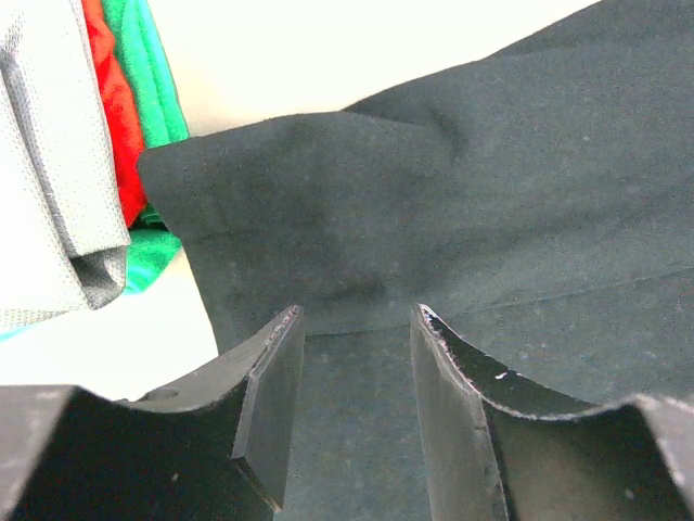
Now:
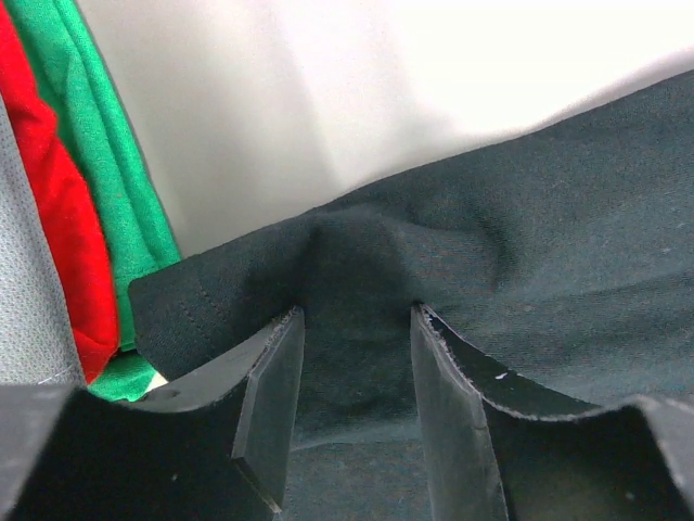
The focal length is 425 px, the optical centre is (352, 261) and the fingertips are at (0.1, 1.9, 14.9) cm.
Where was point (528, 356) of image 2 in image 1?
[482, 246]
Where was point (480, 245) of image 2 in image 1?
[436, 139]
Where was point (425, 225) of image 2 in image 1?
[392, 119]
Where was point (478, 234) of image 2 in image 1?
[435, 129]
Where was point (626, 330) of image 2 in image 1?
[563, 222]
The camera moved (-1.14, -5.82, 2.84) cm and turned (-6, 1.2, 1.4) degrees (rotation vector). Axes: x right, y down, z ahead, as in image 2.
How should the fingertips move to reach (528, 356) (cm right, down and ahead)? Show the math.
Same point in image 1: (482, 246)
Lens distortion: small
Without the rotation = (482, 246) rotated by (6, -1.2, -1.4) degrees = (473, 198)
Shift in y = 198 - 356 = -158 px
Pixels from centre = 198 - 261 = -63 px
Depth = (focal length * move down - pixels from centre * move ahead) / shift = (425 * (-5.82) - (-63) * 2.84) / (-158) = (-2473.5 - (-178.92)) / (-158) = -2294.58 / (-158) = 14.5 cm
Right of the camera = (x - centre x) * depth / focal length = (528 - 352) * 14.5 / 425 = 6.0 cm
Down from the camera = (y - centre y) * depth / focal length = (356 - 261) * 14.5 / 425 = 3.2 cm
Offset = (right, down, depth) - fingertips = (6.0, 3.2, 14.5) - (0.1, 1.9, 14.9) = (5.9, 1.3, -0.4) cm
Would closing now pinch that exact spot? no
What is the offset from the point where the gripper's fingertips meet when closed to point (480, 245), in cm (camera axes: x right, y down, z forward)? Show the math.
Same point in image 1: (436, 139)
Lens distortion: small
Without the rotation = (436, 139) rotated by (6, -1.2, -1.4) degrees = (426, 88)
Shift in y = 88 - 245 = -157 px
Pixels from centre = 88 - 261 = -173 px
Depth = (focal length * move down - pixels from centre * move ahead) / shift = (425 * (-5.82) - (-173) * 2.84) / (-157) = (-2473.5 - (-491.32)) / (-157) = -1982.18 / (-157) = 12.6 cm
Right of the camera = (x - centre x) * depth / focal length = (480 - 352) * 12.6 / 425 = 3.8 cm
Down from the camera = (y - centre y) * depth / focal length = (245 - 261) * 12.6 / 425 = -0.5 cm
Offset = (right, down, depth) - fingertips = (3.8, -0.5, 12.6) - (0.1, 1.9, 14.9) = (3.7, -2.4, -2.3) cm
Would closing now pinch that exact spot? no
